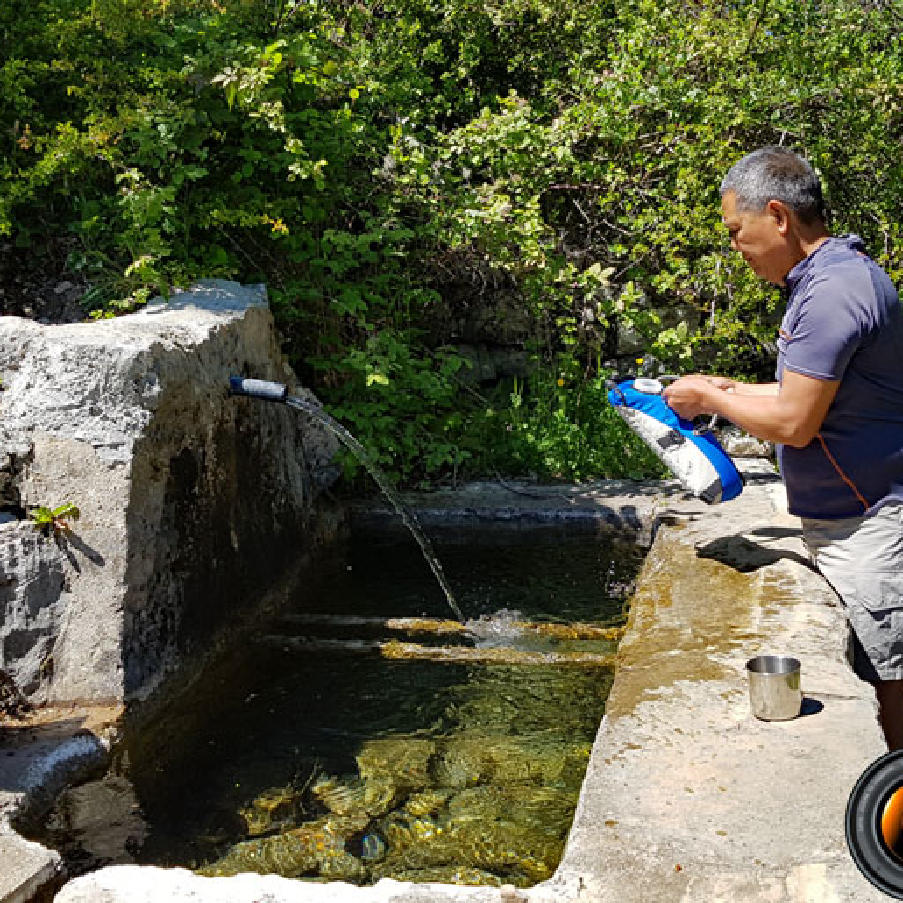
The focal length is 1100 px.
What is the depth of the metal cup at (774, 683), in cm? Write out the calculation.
Opposite edges: (774, 654), (774, 722)
Physical span ≈ 16.8 cm
Apparent span = 722 - 654 = 68 px
Distance = focal length · physical span / apparent span = 1100 · 16.8 / 68 = 271.8 cm
